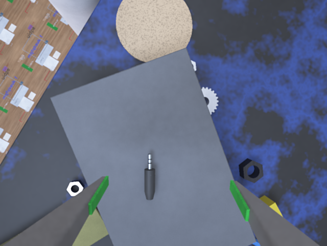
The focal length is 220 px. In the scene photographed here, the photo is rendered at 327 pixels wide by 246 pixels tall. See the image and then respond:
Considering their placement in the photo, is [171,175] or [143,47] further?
[143,47]

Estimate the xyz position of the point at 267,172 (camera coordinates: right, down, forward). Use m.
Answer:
(0.140, 0.066, 0.293)

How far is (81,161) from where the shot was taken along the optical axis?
0.634ft

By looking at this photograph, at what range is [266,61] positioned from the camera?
0.28m

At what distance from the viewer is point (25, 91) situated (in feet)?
3.13

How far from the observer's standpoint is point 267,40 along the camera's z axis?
283 mm

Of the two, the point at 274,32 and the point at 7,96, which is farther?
the point at 7,96

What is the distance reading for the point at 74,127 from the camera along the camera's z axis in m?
0.19

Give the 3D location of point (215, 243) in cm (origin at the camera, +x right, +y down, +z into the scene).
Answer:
(5.0, 11.6, 21.1)

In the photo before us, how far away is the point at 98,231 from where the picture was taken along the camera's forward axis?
24.6cm

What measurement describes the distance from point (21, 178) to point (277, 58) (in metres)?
0.35

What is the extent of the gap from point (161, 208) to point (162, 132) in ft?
0.23

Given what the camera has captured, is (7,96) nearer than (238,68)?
No

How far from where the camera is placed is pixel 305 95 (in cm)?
29.3

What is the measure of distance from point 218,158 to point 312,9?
0.806 feet

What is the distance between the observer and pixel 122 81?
193mm

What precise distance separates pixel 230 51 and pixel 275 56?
0.06 meters
